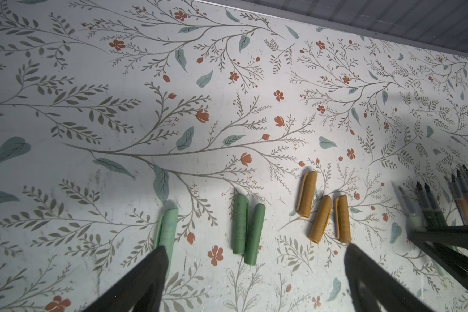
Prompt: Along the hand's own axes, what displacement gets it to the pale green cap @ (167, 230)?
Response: Left: 0.084 meters, down: 0.052 meters and forward: 0.059 meters.

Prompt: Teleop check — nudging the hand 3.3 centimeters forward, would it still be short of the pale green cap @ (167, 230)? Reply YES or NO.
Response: YES.

